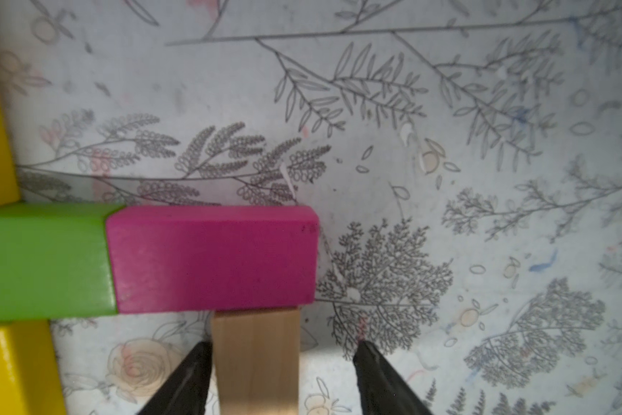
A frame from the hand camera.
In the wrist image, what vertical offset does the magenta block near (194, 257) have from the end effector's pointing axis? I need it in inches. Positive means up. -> 1.8
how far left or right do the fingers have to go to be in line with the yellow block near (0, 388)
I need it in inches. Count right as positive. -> -3.6
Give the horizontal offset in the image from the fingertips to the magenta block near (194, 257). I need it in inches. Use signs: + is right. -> -1.1
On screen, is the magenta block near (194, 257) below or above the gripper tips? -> above
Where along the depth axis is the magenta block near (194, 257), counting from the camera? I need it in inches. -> 2.8
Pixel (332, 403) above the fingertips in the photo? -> no
